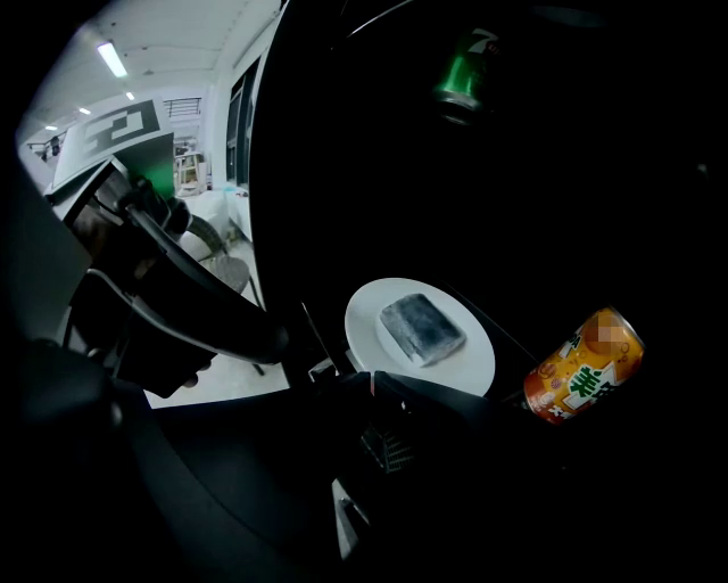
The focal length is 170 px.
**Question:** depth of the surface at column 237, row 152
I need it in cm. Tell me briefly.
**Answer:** About 173.7 cm from the camera.

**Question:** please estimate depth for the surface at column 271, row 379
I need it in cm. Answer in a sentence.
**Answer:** The surface at column 271, row 379 sits about 65.1 cm away.

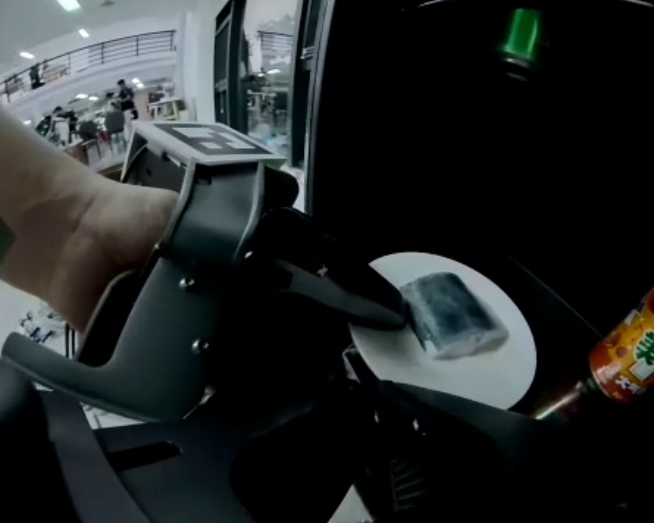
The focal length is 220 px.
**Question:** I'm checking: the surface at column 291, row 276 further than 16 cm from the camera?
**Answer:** No.

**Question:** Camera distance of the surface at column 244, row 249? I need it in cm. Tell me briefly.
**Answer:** Roughly 7.7 cm from the viewpoint.

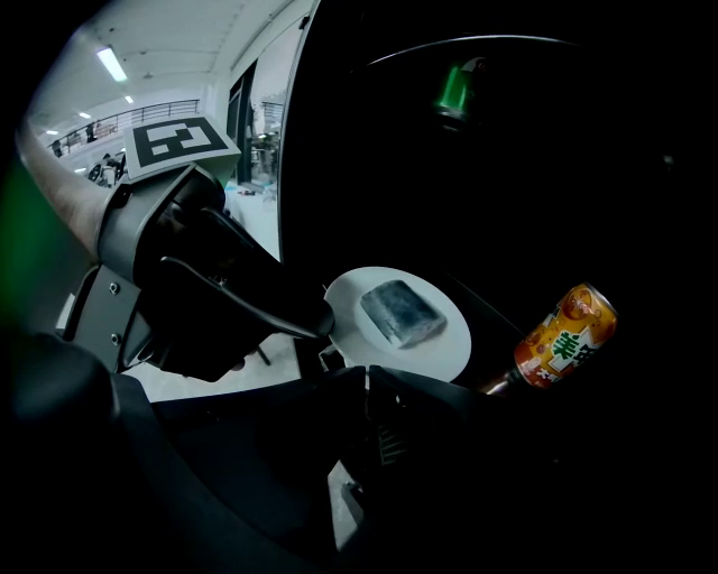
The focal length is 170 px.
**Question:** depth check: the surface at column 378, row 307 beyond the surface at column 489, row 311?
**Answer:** No.

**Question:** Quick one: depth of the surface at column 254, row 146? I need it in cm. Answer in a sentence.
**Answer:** The camera is 162.3 cm from the surface at column 254, row 146.

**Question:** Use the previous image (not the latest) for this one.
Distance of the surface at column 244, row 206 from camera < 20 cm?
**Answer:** Yes.

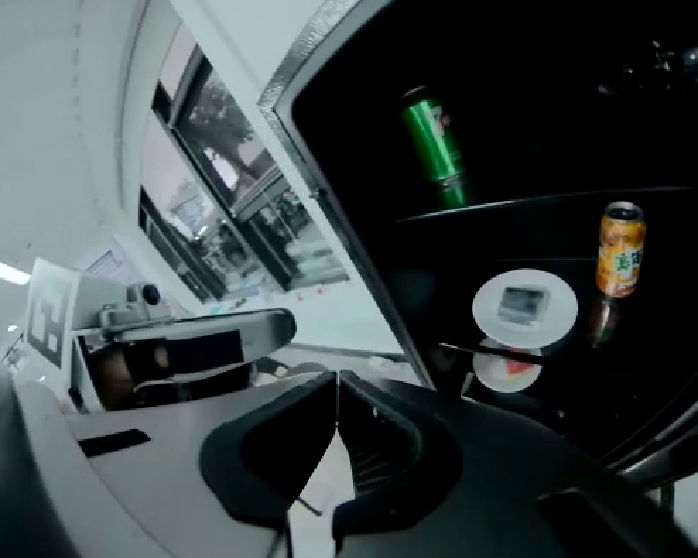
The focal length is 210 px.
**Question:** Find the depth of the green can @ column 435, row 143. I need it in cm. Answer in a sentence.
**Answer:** Its depth is about 21.6 cm.

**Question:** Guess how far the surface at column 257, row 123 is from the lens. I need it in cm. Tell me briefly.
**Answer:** About 52.6 cm.

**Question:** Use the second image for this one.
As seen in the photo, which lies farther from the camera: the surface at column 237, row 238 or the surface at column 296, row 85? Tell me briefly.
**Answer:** Probably the surface at column 296, row 85.

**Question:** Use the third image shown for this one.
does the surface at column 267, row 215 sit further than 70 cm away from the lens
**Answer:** Yes.

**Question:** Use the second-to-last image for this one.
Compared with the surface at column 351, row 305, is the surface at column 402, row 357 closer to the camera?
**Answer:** Yes.

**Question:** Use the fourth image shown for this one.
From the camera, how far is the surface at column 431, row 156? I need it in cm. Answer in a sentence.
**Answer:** Its depth is about 22.9 cm.

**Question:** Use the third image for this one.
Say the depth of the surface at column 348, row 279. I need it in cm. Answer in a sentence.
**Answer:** It's 17.5 cm away.

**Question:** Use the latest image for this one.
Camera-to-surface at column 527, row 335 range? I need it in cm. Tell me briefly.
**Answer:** About 22.2 cm from the camera.

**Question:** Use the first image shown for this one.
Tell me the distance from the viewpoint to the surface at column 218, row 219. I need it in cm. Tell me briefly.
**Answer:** Looks like 116.2 cm.

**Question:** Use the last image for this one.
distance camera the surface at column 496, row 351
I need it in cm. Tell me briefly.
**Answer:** Close to 24.9 cm.

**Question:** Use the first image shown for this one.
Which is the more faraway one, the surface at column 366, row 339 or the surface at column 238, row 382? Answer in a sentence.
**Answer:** The surface at column 238, row 382 sits farther back.

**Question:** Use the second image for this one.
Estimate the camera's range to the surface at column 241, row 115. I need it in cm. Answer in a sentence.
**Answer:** The depth is 246.5 cm.

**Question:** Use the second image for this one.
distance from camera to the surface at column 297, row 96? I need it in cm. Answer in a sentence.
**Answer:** The surface at column 297, row 96 sits about 125.4 cm away.

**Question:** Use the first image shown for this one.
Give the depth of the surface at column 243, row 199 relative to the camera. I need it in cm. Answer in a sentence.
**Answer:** The camera is 145.0 cm from the surface at column 243, row 199.

